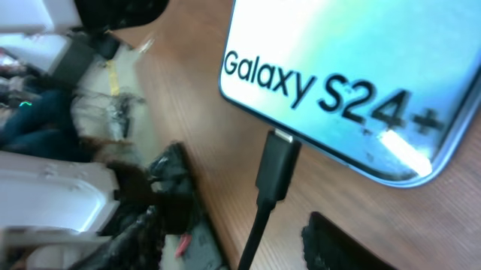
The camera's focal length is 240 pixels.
**need to line up on the phone, how much each way**
Move the gripper 2.4 cm right and 6.2 cm up.

**From the camera, how far is the phone?**
That's 5.2 cm.

